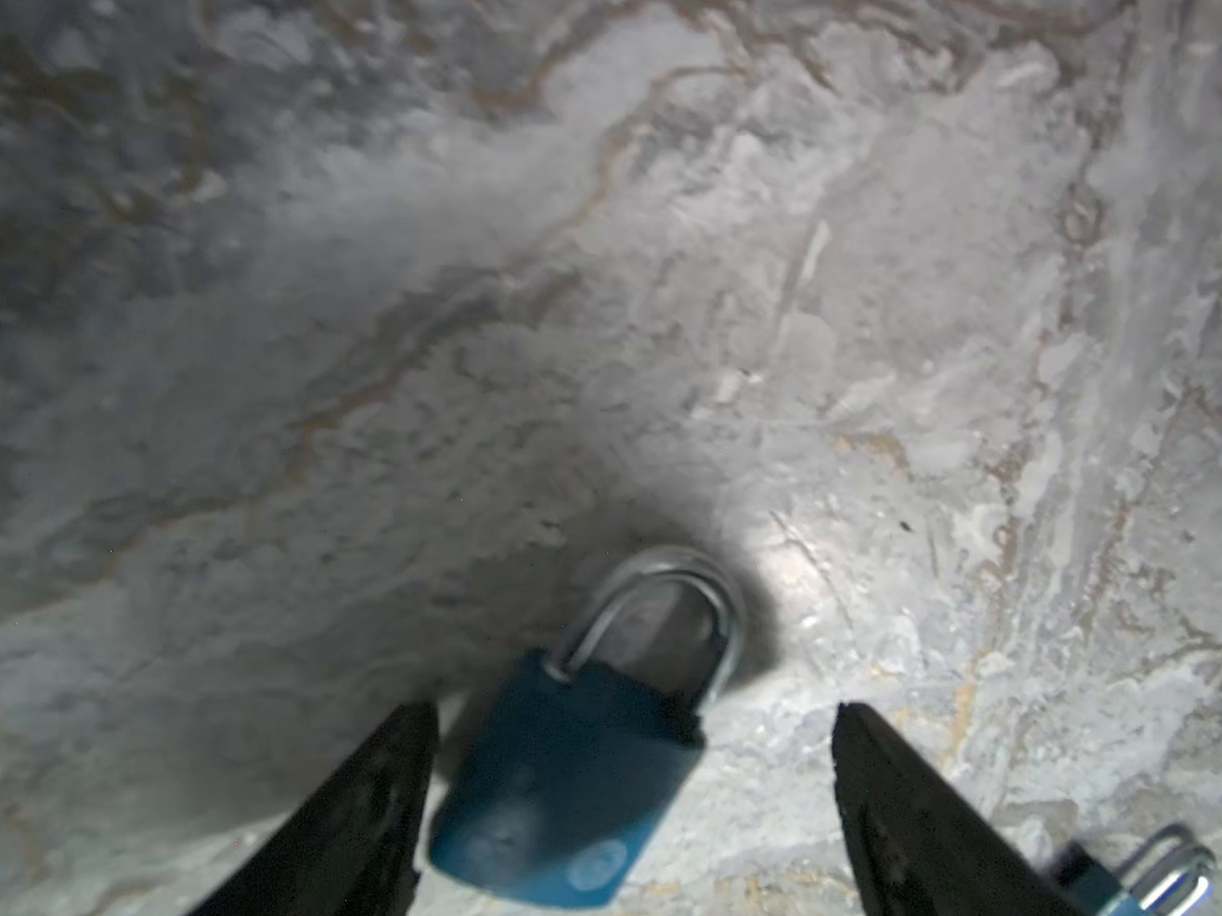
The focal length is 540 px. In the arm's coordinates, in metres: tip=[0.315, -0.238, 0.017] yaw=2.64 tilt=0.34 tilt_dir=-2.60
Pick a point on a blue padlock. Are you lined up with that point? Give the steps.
Blue padlock: pixel (572, 783)
Going straight down, the gripper lands at: (633, 746)
Offset right in the image ≈ -0.012 m
Offset up in the image ≈ 0.000 m
Image right, in the arm's axes = (cos(yaw), sin(yaw)) = (cos(2.64), sin(2.64)) = (-0.877, 0.481)
Image up, in the arm's axes = (-sin(yaw), cos(yaw)) = (-0.481, -0.877)
Move = offset right × image right + offset up × image up = -0.012 × (-0.877, 0.481) + 0.000 × (-0.481, -0.877) = (0.011, -0.006) m
Goal = tip + move = (0.315, -0.238) + (0.011, -0.006) = (0.326, -0.244) m
Length of the move = √(0.011² + (-0.006)²) = 0.013 m
Lined up (within 0.02 m)? 0.013 < 0.02, so yes
